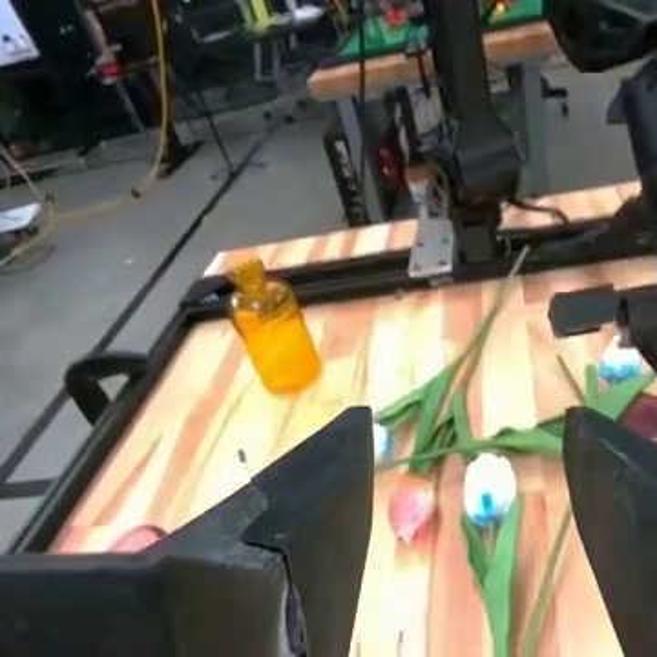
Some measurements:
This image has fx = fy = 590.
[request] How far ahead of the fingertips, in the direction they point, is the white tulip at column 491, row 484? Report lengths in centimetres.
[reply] 24.4 centimetres
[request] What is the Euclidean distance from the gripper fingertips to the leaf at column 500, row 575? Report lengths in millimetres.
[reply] 283 millimetres
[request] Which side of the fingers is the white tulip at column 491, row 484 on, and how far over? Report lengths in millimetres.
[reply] Right: 41 millimetres
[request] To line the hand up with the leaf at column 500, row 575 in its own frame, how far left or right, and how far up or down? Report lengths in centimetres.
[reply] Right: 4.1 centimetres and down: 20.5 centimetres
